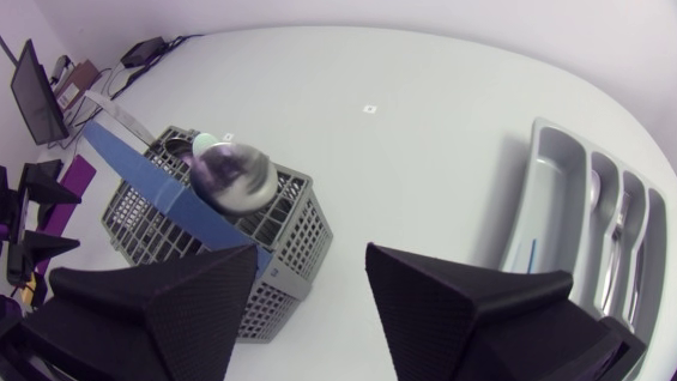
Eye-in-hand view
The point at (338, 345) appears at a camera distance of 243 mm.
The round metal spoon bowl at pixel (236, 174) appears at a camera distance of 121 mm.
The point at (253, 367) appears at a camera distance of 239 mm.
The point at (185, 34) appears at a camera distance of 763 mm.
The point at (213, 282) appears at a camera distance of 71 mm.
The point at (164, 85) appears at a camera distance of 598 mm.
